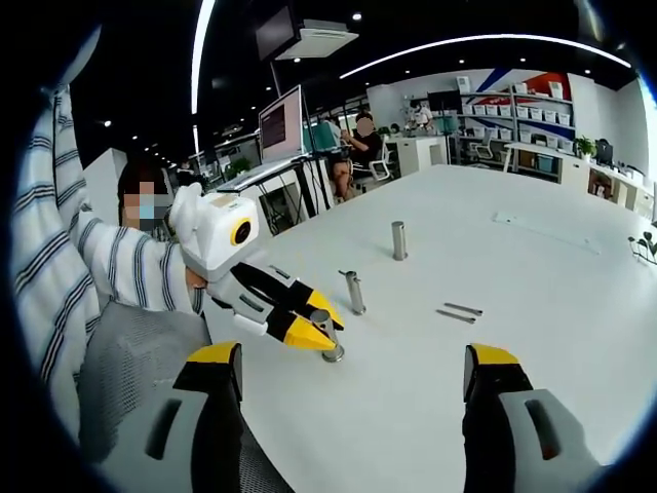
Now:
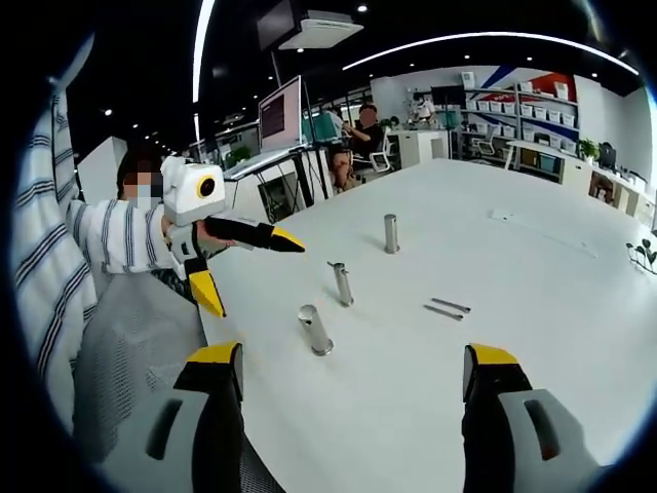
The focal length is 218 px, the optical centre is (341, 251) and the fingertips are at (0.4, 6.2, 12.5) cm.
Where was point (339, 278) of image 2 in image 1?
[351, 287]
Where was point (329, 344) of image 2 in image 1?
[340, 351]
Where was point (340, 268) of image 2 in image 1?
[352, 276]
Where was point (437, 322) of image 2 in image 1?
[448, 326]
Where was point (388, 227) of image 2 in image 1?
[396, 234]
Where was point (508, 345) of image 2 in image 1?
[509, 346]
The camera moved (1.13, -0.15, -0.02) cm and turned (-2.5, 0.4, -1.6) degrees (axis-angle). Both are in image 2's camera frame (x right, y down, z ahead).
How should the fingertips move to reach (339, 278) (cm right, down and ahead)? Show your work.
In image 1: (351, 287)
Lens distortion: small
Corrected for the turn = (351, 287) rotated by (2.5, -0.4, 1.6) degrees = (349, 278)
Disparity in x = 349 - 339 = 10 px
Pixels from centre = 349 - 341 = 8 px
Depth = (focal length · move right - pixels from centre · move ahead) / disparity = (218 · 1.13 - 8 · (-0.02)) / 10 = (246.34 - (-0.16)) / 10 = 246.5 / 10 = 24.6 cm
Right of the camera = (x - centre x) · depth / focal length = (339 - 341) · 24.6 / 218 = -0.2 cm
Down from the camera = (y - centre y) · depth / focal length = (278 - 251) · 24.6 / 218 = 3.0 cm
Offset = (right, down, depth) - fingertips = (-0.2, 3.0, 24.6) - (0.4, 6.2, 12.5) = (-0.6, -3.2, 12.1) cm
Between the fingers? no
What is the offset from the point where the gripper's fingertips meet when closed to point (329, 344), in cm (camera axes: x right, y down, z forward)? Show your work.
In image 1: (340, 351)
Lens distortion: too large to triangulate
Depth by eye ≈ 22.6 cm
Right of the camera ≈ -1.4 cm
Down from the camera ≈ 10.3 cm
Offset = (right, down, depth) - fingertips = (-1.4, 10.3, 22.6) - (0.4, 6.2, 12.5) = (-1.8, 4.1, 10.1) cm
Between the fingers? no
